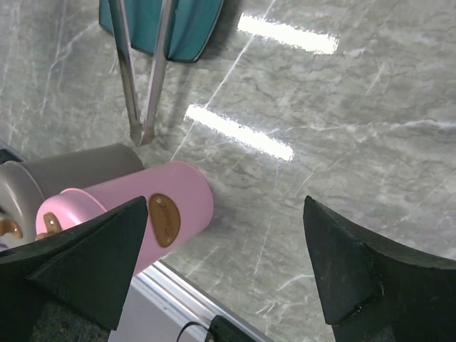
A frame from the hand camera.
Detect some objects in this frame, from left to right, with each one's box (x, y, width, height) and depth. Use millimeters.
pink canister: [36, 162, 177, 112], 312 mm
teal tray: [99, 0, 125, 63], 292 mm
metal tongs: [108, 0, 71, 146], 350 mm

